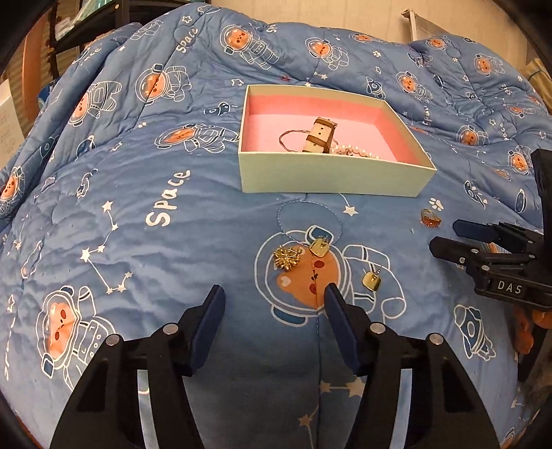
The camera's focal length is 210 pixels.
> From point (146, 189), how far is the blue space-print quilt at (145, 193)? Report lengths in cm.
0.7 cm
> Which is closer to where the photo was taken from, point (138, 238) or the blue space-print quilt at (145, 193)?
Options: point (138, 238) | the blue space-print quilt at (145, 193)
point (138, 238)
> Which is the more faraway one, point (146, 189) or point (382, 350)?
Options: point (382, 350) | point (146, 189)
point (146, 189)
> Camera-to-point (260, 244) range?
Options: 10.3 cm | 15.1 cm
15.1 cm
